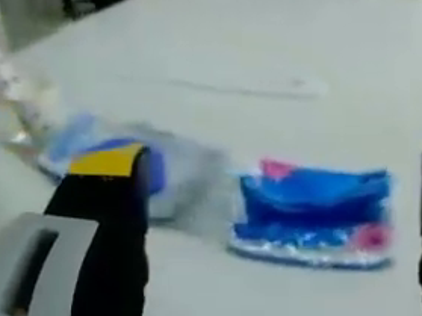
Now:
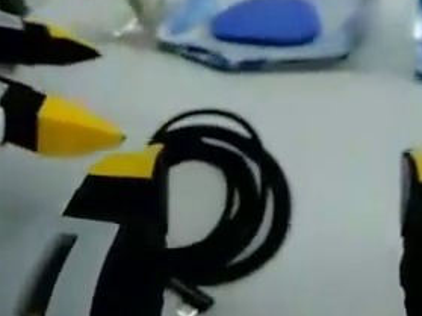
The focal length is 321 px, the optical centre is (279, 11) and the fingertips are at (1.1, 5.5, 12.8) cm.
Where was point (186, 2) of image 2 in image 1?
[67, 130]
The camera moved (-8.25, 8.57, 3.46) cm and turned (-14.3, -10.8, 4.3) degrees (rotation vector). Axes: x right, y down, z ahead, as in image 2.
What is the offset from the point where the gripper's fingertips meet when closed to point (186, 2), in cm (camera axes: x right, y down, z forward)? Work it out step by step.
Same point in image 1: (67, 130)
Lens distortion: too large to triangulate
Estimated depth ≈ 34.1 cm
Right of the camera ≈ -10.2 cm
Down from the camera ≈ -1.1 cm
Offset = (right, down, depth) - fingertips = (-10.2, -1.1, 34.1) - (1.1, 5.5, 12.8) = (-11.3, -6.6, 21.3) cm
If I closed now, would that point be between the fingertips? no
